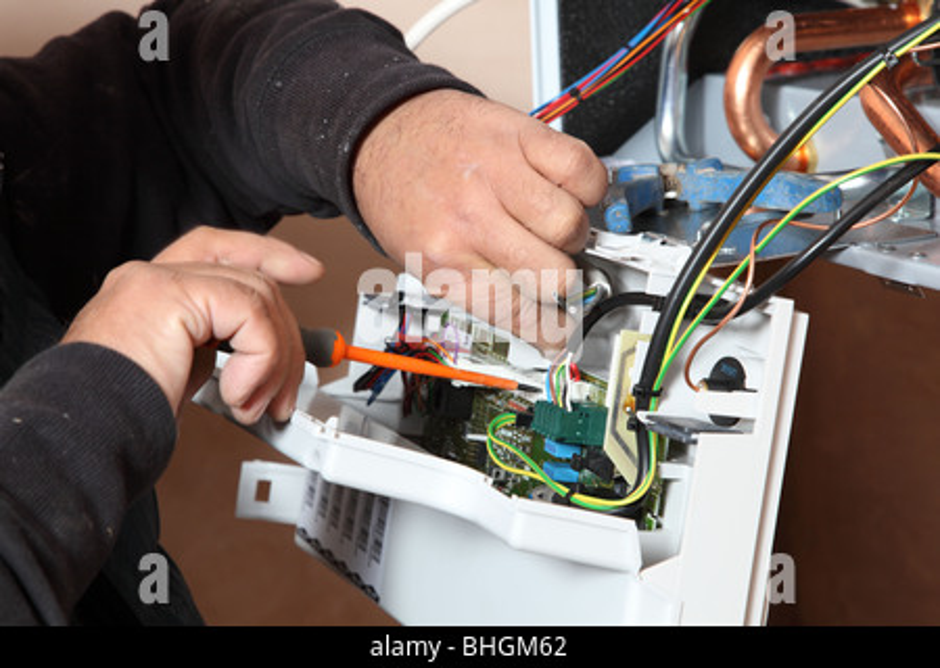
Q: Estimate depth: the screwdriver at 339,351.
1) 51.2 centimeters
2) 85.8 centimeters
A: 2
